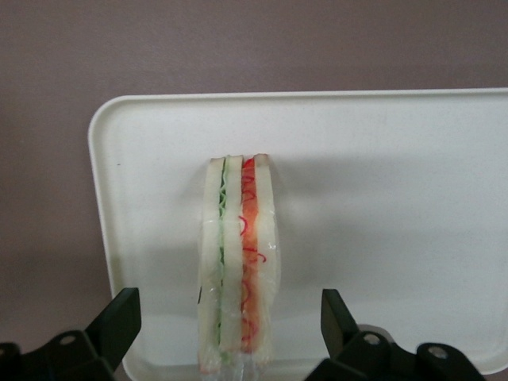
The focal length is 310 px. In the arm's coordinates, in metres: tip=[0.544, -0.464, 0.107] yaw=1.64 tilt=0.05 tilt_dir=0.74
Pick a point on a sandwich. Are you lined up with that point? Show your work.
Sandwich: at (237, 271)
Going straight down, the gripper lands at: (234, 271)
Error right in the image ≈ 0.002 m
Error up in the image ≈ 0.000 m
Image right, in the arm's axes = (cos(yaw), sin(yaw)) = (cos(1.64), sin(1.64)) = (-0.069, 0.998)
Image up, in the arm's axes = (-sin(yaw), cos(yaw)) = (-0.998, -0.069)
Move = error right × image right + error up × image up = 0.002 × (-0.069, 0.998) + 0.000 × (-0.998, -0.069) = (0.000, 0.002) m
Goal = tip + move = (0.544, -0.464) + (0.000, 0.002) = (0.544, -0.462) m
Distance to move = √(0.000² + 0.002²) = 0.002 m
Lined up (within 0.02 m)? 0.002 < 0.02, so yes
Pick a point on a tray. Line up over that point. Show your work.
Tray: at (380, 198)
Going straight down, the gripper lands at: (234, 271)
Error right in the image ≈ 0.123 m
Error up in the image ≈ 0.027 m
Image right, in the arm's axes = (cos(yaw), sin(yaw)) = (cos(1.64), sin(1.64)) = (-0.069, 0.998)
Image up, in the arm's axes = (-sin(yaw), cos(yaw)) = (-0.998, -0.069)
Move = error right × image right + error up × image up = 0.123 × (-0.069, 0.998) + 0.027 × (-0.998, -0.069) = (-0.035, 0.121) m
Goal = tip + move = (0.544, -0.464) + (-0.035, 0.121) = (0.509, -0.343) m
Distance to move = √((-0.035)² + 0.121²) = 0.126 m
Lined up to begin with (within 0.02 m)? 0.126 ≥ 0.02, so no
